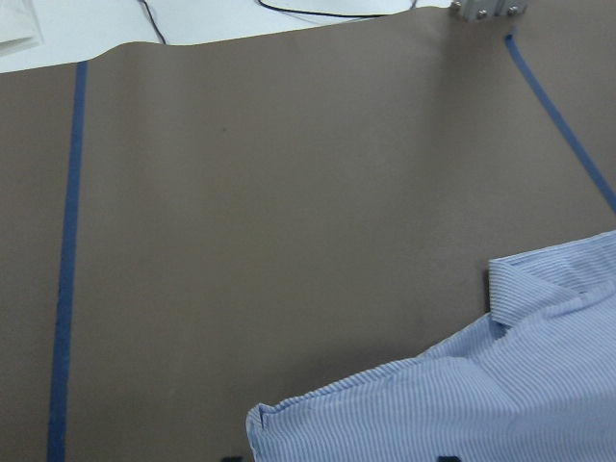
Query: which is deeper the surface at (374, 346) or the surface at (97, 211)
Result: The surface at (97, 211).
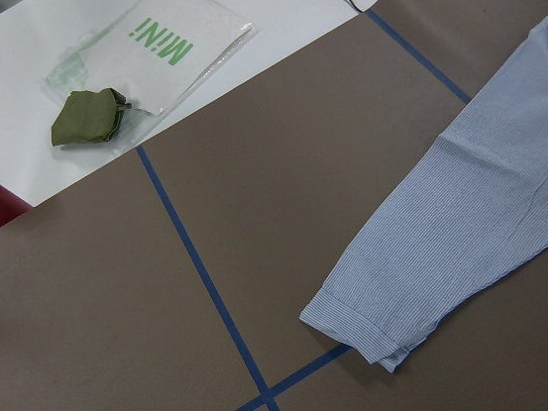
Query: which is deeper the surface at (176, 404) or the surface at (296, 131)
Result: The surface at (296, 131).
